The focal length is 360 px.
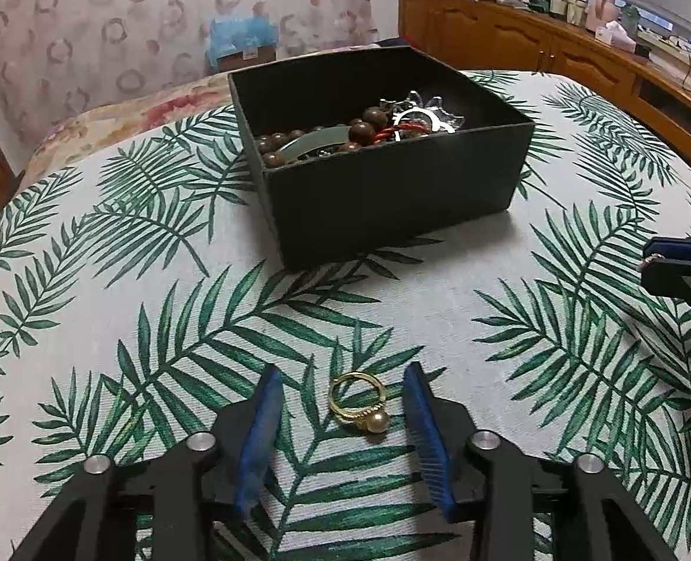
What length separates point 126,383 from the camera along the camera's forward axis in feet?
0.421

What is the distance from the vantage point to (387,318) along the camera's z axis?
147mm

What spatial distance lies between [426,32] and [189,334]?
2.171 meters

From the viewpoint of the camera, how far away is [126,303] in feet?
0.508

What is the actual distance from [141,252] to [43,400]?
9.7 cm

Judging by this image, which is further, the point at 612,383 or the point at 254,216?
the point at 254,216

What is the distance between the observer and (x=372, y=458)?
112 mm

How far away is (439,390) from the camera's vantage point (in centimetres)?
12.7

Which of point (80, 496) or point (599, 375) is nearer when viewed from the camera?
point (80, 496)

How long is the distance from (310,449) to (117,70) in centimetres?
210.7

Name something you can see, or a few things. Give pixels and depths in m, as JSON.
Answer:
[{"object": "dark open box", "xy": [392, 183], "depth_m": 0.141}, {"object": "pearl", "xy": [361, 404], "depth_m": 0.125}, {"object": "wooden cabinet", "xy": [607, 54], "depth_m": 0.828}, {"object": "leaf-print cloth", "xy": [549, 294], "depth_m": 0.152}]

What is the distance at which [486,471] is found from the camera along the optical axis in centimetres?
6.8

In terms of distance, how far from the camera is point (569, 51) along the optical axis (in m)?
0.973

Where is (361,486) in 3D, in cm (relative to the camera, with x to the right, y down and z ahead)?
(0.5, 6.9, 10.6)

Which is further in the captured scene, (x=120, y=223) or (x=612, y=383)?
(x=120, y=223)

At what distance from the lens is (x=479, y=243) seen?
17.3cm

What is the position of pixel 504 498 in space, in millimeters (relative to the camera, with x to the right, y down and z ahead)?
(32, 44, 57)
